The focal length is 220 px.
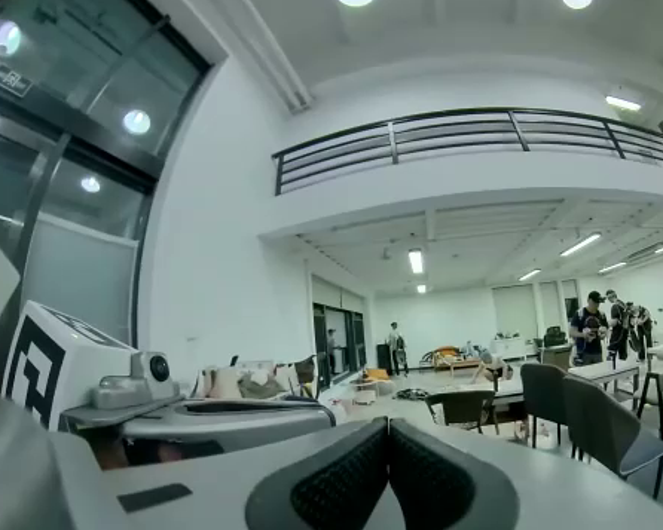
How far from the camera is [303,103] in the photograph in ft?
11.721

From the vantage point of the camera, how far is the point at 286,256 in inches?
131.38

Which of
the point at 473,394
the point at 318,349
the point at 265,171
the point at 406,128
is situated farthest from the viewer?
the point at 318,349

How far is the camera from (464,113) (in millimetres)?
2346

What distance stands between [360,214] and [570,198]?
9.081ft

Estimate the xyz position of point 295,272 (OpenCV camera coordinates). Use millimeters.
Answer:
(-552, 107, 3467)

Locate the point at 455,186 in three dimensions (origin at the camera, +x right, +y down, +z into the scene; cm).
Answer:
(119.5, -83.9, 200.2)

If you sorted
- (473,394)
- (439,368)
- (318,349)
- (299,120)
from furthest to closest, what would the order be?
(439,368) > (318,349) > (299,120) > (473,394)

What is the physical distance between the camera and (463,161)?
202.0 centimetres

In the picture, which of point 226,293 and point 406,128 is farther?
point 406,128

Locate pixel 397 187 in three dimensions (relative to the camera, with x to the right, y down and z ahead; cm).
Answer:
(65.6, -82.3, 224.7)

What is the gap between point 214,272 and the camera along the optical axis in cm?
218.5

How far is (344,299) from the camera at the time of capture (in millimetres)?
5533

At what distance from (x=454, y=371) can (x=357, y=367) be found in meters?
2.627

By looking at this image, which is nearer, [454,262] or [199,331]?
[199,331]

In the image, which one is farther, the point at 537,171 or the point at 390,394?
the point at 390,394

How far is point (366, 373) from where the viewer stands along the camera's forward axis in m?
4.668

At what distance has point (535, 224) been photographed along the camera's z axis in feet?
8.950

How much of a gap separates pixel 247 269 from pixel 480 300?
5.400 m

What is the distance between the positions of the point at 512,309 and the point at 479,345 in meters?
1.409

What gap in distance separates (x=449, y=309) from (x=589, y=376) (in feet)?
13.810

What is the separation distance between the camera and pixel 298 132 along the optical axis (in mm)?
3524

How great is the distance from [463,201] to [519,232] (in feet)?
6.522
